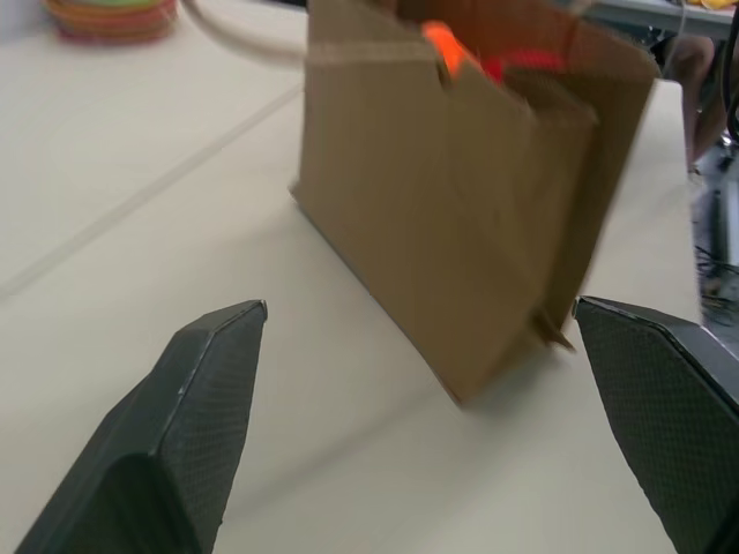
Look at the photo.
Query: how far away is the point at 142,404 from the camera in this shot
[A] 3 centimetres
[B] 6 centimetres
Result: [B] 6 centimetres
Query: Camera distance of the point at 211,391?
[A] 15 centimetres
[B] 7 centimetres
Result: [B] 7 centimetres
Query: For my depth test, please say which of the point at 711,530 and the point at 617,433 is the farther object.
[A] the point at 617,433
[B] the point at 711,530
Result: [A] the point at 617,433
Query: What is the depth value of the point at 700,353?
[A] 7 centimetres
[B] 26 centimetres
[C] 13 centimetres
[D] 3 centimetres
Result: [A] 7 centimetres
